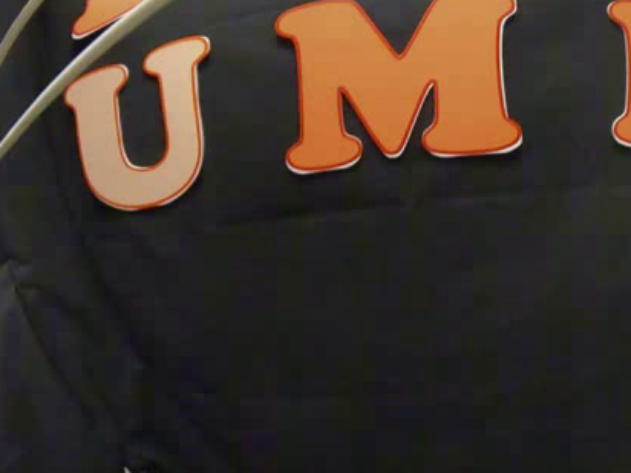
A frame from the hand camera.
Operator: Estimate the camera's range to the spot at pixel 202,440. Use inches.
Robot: 40.6 in from the camera.
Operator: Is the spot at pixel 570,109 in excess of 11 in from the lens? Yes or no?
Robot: Yes
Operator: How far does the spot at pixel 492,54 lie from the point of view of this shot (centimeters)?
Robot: The camera is 71.5 cm from the spot at pixel 492,54.
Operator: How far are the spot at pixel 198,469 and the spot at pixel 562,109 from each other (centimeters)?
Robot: I get 117.7 cm.
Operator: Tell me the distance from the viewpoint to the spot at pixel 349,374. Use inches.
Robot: The depth is 35.2 in.
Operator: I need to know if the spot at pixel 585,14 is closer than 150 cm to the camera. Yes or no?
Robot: Yes
